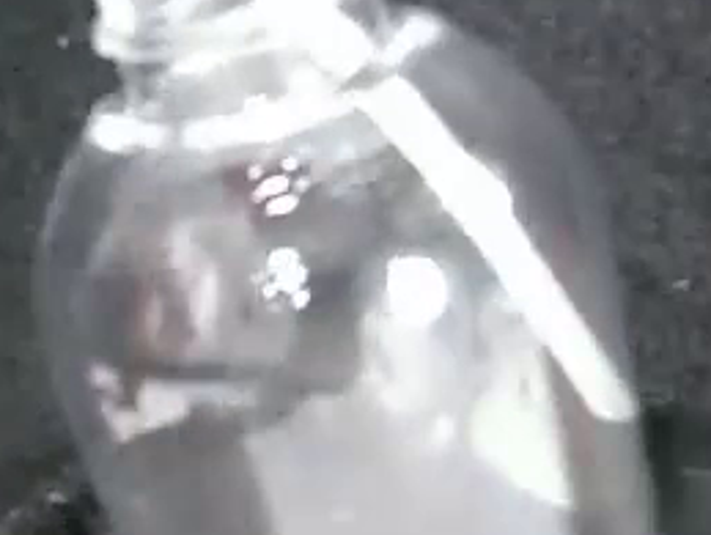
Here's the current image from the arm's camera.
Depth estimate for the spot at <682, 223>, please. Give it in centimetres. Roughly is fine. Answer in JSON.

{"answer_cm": 12}

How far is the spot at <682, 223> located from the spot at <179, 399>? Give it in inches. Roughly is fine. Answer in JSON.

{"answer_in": 2}

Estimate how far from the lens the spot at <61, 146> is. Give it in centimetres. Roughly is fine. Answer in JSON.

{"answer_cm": 11}

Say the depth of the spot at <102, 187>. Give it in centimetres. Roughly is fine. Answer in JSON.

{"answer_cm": 11}

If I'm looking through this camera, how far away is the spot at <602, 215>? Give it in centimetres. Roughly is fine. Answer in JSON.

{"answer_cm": 11}

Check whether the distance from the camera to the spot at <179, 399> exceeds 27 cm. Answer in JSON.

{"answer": false}

